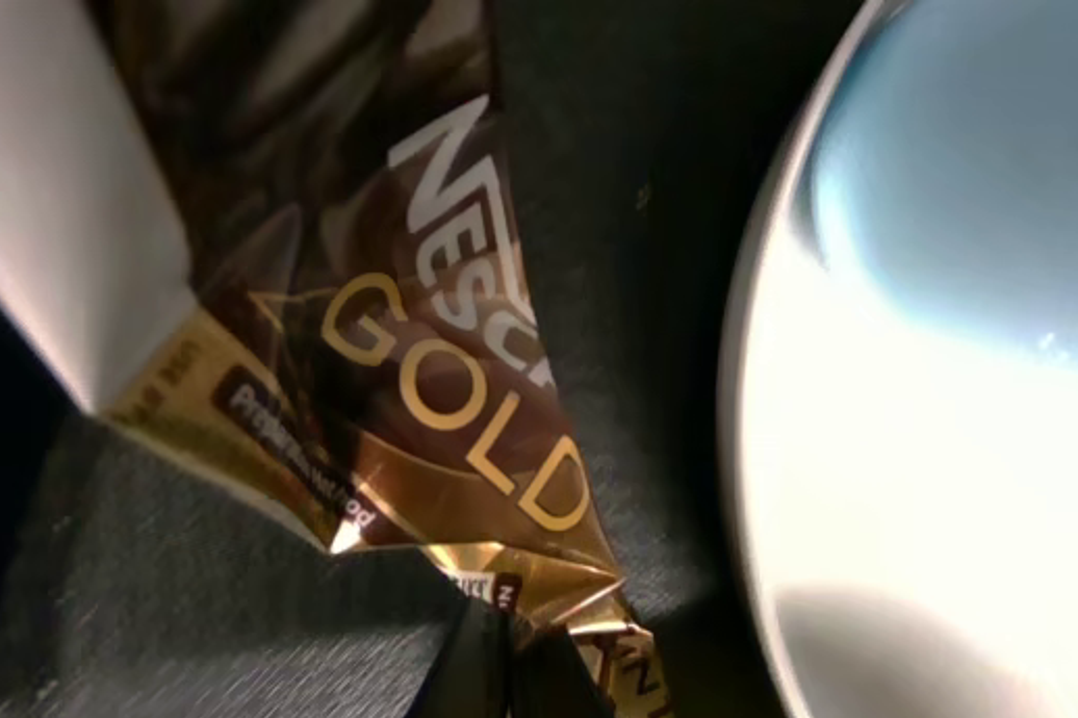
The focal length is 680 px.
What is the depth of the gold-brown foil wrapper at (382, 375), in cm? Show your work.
Physical size: about 5.5 cm
Edges: (143, 440), (535, 335)
Size in pixels = sqrt((535 - 143)^2 + (440 - 335)^2) = 406 px
Depth = focal length * physical size / size in pixels = 680 * 5.5 / 406 = 9.2 cm
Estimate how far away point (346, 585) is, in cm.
9.8
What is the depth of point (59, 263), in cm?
8.0
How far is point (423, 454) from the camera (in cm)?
9.3
